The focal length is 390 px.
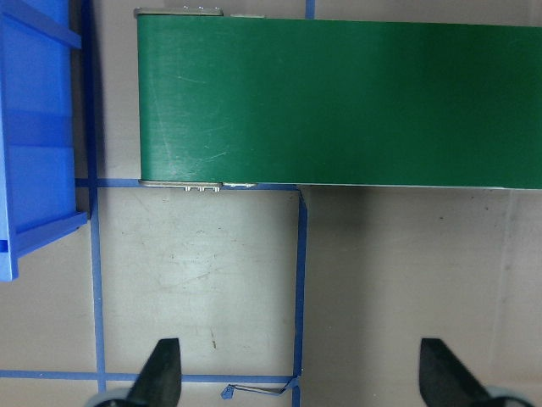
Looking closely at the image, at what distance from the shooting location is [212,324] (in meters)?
0.474

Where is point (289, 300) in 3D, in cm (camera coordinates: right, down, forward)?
(1.9, 11.4, 47.1)

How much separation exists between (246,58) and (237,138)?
0.073 metres

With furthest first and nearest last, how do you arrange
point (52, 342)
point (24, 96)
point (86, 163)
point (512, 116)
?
point (52, 342) > point (86, 163) > point (512, 116) > point (24, 96)

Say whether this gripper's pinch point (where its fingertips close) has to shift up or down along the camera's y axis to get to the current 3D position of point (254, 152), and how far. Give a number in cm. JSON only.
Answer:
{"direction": "up", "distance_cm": 10.8}

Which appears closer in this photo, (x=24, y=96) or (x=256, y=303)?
(x=24, y=96)

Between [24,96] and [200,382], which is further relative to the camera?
[200,382]

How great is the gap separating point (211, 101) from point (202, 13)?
0.077 meters

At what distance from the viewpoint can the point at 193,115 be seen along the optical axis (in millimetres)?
369

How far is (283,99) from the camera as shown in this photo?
1.207ft

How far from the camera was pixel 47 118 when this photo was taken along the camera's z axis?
38.0 cm

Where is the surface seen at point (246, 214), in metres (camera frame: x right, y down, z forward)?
(-0.032, 0.010, 0.455)

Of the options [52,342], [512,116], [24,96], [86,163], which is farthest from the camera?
[52,342]

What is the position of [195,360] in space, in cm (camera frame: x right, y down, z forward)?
(-9.6, 19.0, 48.1)

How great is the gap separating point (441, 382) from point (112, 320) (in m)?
0.434

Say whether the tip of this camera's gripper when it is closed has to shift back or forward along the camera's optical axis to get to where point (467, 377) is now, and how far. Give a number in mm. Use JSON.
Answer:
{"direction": "back", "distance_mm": 44}

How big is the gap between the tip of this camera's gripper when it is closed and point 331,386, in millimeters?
372

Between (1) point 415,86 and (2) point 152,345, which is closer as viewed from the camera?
(1) point 415,86

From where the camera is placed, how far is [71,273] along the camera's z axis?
463mm

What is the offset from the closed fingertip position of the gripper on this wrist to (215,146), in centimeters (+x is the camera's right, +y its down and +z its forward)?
(-6.7, -11.3, 21.3)

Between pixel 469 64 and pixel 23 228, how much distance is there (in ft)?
1.411

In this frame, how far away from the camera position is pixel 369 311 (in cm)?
47.3

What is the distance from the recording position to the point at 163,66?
0.362 metres

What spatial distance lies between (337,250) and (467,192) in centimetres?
16.4

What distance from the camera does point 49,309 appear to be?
470mm

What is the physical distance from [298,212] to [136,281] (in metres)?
0.208

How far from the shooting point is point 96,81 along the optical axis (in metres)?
0.430
